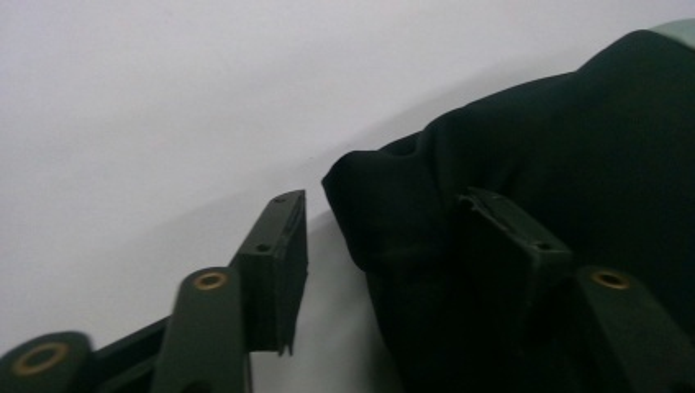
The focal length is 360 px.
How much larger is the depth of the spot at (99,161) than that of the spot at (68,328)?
2.5cm.
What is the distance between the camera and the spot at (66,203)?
11.8cm.
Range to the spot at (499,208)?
8.4cm.
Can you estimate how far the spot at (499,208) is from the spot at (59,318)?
12.6cm.
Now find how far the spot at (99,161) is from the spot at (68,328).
5.7cm.
